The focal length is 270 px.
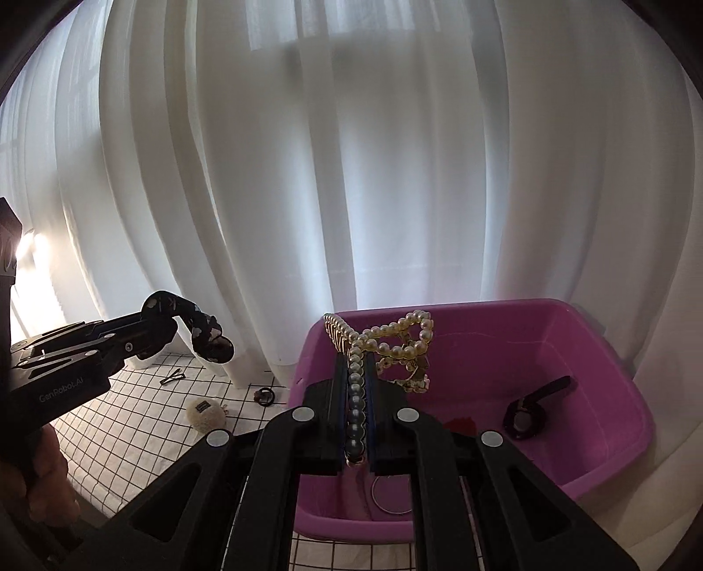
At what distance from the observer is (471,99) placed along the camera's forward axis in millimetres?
233

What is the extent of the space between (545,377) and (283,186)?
1.504 ft

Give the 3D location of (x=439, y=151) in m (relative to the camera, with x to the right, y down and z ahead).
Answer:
(0.099, -0.170, 0.267)

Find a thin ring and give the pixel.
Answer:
[391,496]

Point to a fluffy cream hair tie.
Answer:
[205,413]

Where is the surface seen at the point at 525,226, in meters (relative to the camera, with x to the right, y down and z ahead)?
(0.210, -0.089, 0.275)

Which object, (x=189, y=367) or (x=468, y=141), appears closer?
(x=468, y=141)

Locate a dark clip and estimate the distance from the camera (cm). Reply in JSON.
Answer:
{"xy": [532, 409], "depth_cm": 30.6}

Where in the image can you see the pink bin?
[615, 395]

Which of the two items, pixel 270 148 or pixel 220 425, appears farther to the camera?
pixel 220 425

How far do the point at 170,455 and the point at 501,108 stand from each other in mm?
717

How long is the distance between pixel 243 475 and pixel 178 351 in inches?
25.74

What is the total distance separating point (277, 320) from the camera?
0.387 metres

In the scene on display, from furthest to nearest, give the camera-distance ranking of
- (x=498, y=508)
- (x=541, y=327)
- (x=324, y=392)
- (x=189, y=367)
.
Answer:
(x=189, y=367) → (x=541, y=327) → (x=324, y=392) → (x=498, y=508)

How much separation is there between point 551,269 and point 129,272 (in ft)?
2.616

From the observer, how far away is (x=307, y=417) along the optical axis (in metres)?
0.075

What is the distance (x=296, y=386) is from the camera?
231 mm

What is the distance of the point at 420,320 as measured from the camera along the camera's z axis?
13.9 cm

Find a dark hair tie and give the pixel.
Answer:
(265, 395)

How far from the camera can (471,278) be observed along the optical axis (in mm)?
343

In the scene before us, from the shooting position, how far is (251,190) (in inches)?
11.83

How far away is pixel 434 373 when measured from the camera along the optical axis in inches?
14.13
